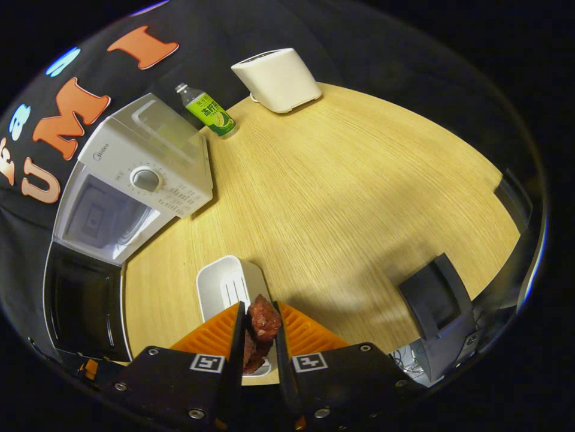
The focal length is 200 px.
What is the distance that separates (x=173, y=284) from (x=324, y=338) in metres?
0.290

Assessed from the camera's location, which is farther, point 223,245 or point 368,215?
point 223,245

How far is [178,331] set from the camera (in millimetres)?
215

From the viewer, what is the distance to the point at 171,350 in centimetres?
5.5

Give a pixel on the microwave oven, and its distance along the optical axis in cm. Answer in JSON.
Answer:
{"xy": [142, 174], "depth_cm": 20.2}

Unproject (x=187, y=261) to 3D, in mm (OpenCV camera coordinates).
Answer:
(-165, 87, 279)

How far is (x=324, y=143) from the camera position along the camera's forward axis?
0.275m

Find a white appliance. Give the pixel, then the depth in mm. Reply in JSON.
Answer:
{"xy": [279, 78], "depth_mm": 265}

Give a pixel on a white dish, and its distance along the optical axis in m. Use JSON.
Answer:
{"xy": [228, 288], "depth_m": 0.211}

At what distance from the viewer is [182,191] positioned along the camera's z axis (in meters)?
0.263

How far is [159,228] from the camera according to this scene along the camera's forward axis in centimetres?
33.6

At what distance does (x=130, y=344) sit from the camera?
0.770ft

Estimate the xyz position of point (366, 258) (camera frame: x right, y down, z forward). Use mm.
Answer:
(80, 47, 177)

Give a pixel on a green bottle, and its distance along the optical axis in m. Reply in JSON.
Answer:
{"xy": [208, 111], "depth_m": 0.338}

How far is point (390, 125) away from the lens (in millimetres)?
239

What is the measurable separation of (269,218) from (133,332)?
1.443 feet

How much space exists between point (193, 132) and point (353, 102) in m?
0.378

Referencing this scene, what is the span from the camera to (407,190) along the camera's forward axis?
187 millimetres

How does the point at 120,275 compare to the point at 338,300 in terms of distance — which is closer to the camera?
the point at 338,300

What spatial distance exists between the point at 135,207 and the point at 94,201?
18.6 centimetres

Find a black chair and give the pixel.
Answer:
[438, 306]

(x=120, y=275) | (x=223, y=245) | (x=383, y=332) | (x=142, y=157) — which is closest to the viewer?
(x=383, y=332)
